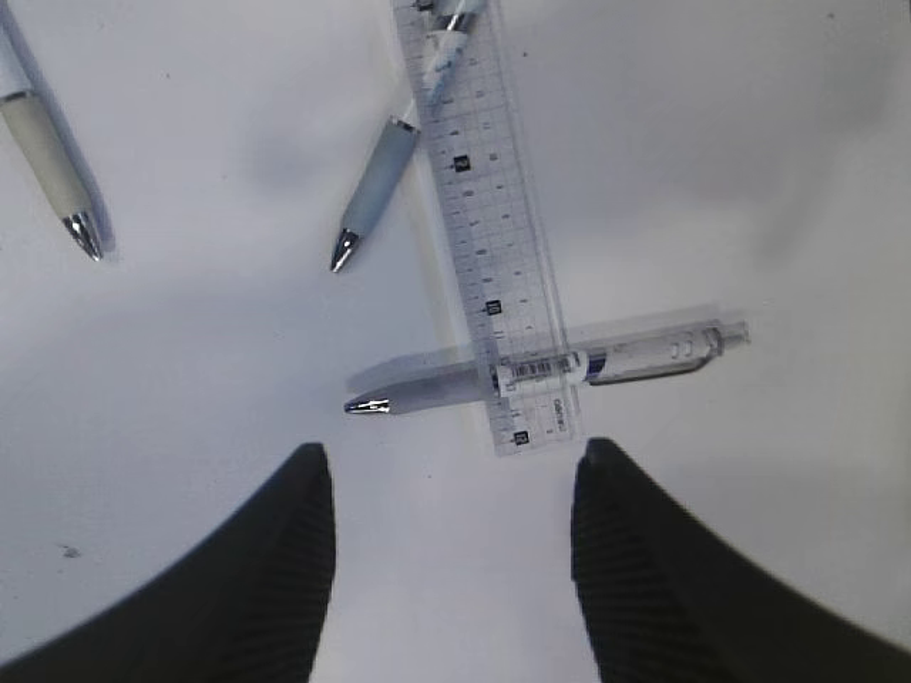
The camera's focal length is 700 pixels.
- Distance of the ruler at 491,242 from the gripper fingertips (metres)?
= 0.130
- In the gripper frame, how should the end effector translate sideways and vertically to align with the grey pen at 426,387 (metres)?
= 0.007 to the left, then 0.055 down
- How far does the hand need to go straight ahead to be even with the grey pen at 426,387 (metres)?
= 0.118
